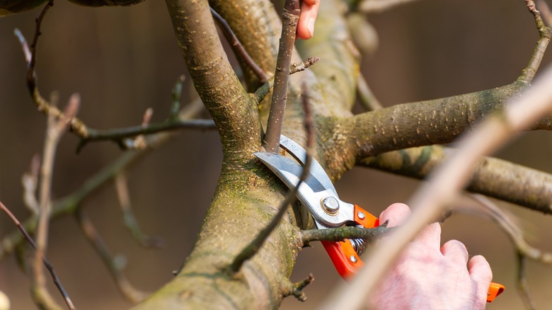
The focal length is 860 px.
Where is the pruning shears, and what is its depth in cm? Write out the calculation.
Location: (329, 207)
Opposite edges: (259, 152), (490, 301)
Apparent span = sqrt((490 - 259)^2 + (301 - 152)^2) = 275 px
True span ≈ 19.6 cm
Depth = focal length * true span / apparent span = 860 * 19.6 / 275 = 61.3 cm
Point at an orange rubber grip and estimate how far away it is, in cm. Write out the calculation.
Location: (354, 262)
Opposite edges: (320, 241), (503, 291)
Apparent span = sqrt((503 - 320)^2 + (291 - 241)^2) = 190 px
True span ≈ 13.2 cm
Depth = focal length * true span / apparent span = 860 * 13.2 / 190 = 59.7 cm
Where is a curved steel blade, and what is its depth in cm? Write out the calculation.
Location: (307, 189)
Opposite edges: (258, 152), (347, 221)
Apparent span = sqrt((347 - 258)^2 + (221 - 152)^2) = 113 px
True span ≈ 7.9 cm
Depth = focal length * true span / apparent span = 860 * 7.9 / 113 = 60.1 cm
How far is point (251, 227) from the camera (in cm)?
55.7
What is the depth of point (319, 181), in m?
0.627
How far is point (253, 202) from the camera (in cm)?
58.3
